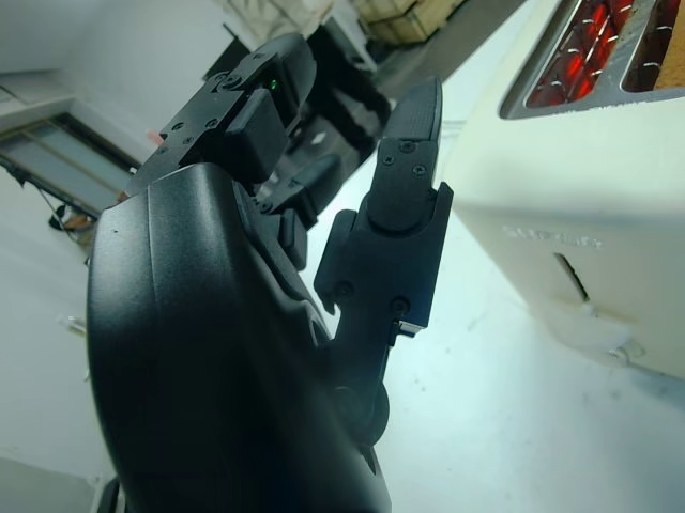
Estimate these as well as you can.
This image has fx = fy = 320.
depth from camera for the point at (x=672, y=76)
roughly 0.12 m
depth from camera for the point at (x=37, y=65)
roughly 2.88 m
depth from camera for the point at (x=90, y=40)
roughly 2.93 m
depth from camera for the point at (x=30, y=30)
roughly 2.50 m
